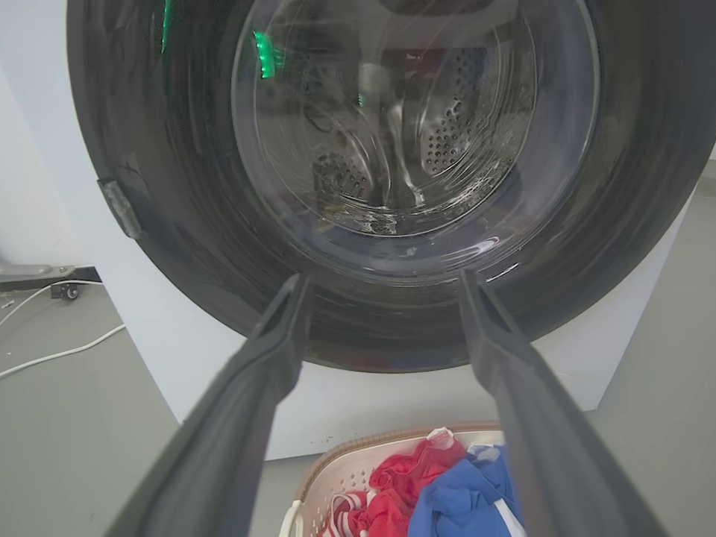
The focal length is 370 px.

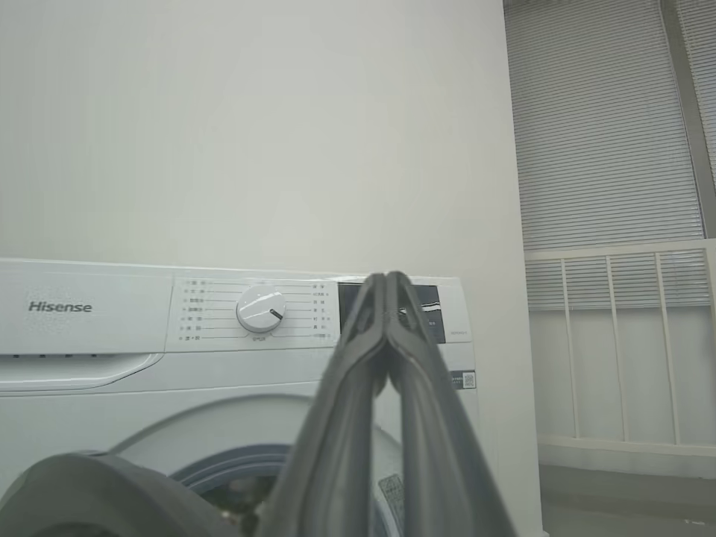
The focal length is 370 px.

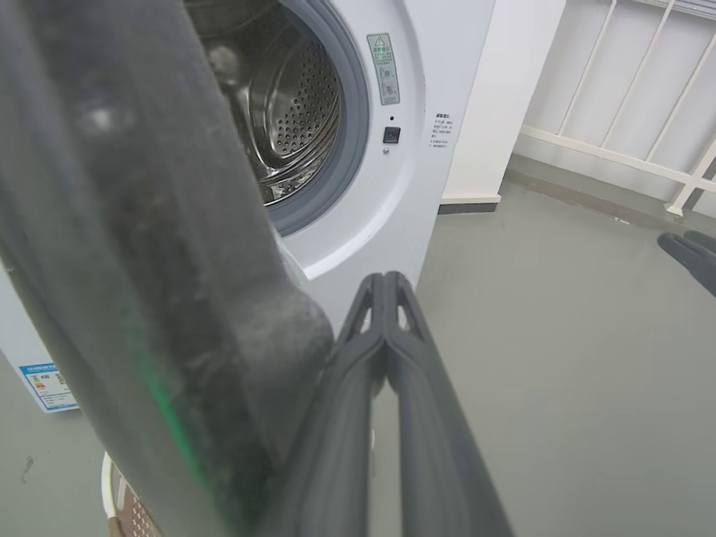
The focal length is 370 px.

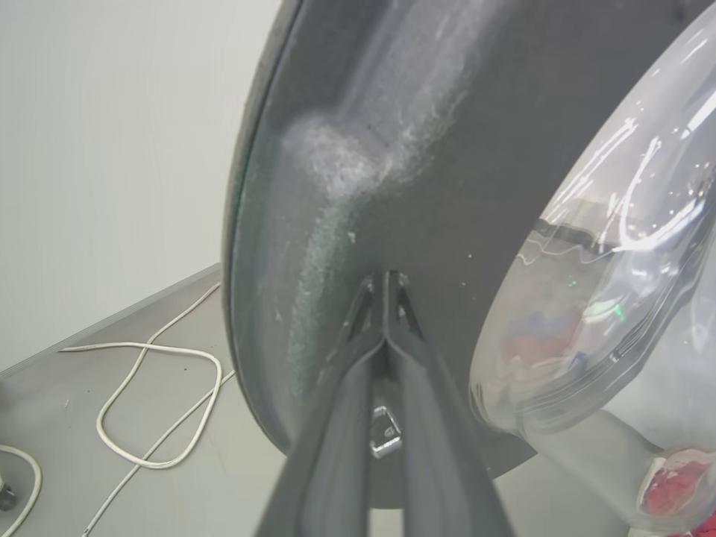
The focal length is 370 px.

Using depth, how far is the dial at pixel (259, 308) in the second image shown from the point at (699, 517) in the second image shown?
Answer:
166.6 cm
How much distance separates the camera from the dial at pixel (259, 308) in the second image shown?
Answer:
45.1 cm
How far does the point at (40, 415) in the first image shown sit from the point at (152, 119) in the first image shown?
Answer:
72.8 cm
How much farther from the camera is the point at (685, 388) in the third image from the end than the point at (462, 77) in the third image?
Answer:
80.2 cm
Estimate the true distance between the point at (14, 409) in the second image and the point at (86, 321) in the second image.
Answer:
10.2 cm
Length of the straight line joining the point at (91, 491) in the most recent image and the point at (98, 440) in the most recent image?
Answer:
8.8 cm
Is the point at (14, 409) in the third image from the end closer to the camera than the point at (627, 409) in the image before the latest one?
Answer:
Yes
